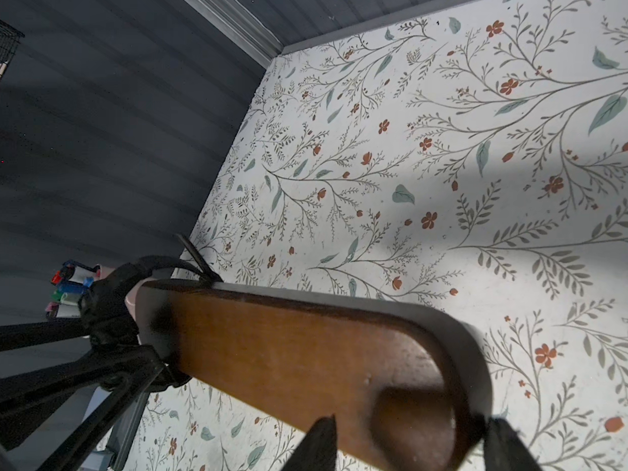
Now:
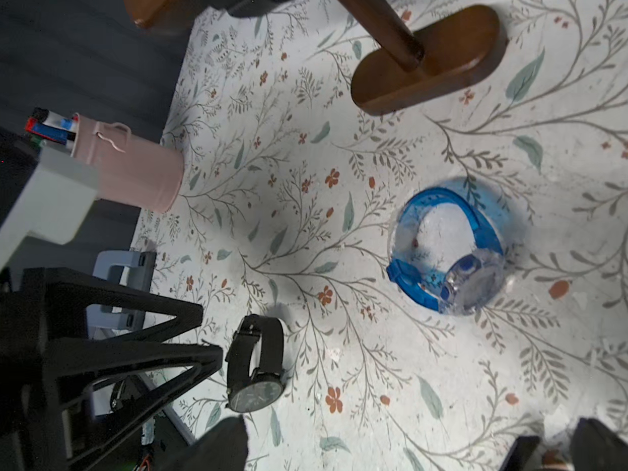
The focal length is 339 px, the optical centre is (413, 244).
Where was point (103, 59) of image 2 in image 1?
[138, 187]
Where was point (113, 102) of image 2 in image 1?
[140, 224]
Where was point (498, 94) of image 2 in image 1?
hidden
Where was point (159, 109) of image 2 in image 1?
[181, 227]
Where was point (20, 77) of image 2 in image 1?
[60, 210]
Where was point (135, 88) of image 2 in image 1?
[162, 210]
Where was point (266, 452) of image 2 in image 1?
out of view
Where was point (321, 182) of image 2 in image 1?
hidden
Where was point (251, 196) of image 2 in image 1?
hidden
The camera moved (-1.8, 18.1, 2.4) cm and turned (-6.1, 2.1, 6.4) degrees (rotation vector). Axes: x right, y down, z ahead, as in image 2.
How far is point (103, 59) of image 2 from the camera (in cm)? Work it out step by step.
Match in image 1: (138, 187)
Lens distortion: small, but non-square pixels can throw off triangulation
Depth by eye ~ 54.9 cm
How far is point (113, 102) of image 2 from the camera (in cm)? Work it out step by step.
Match in image 1: (140, 224)
Lens distortion: small, but non-square pixels can throw off triangulation
Depth by eye ~ 56.4 cm
